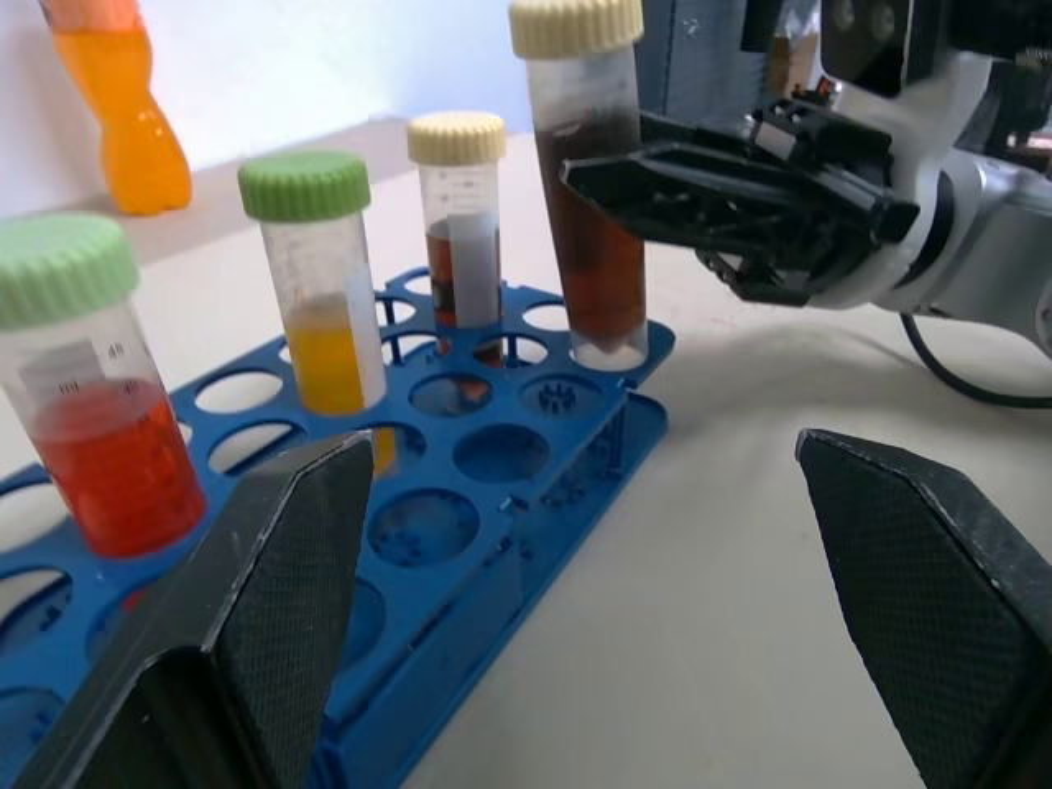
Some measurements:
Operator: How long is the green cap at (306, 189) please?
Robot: 3.4 centimeters
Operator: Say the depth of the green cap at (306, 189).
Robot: 17.2 centimeters
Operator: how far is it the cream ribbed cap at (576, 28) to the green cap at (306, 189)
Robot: 8.7 centimeters
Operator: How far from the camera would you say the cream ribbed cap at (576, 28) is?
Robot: 17.9 centimeters
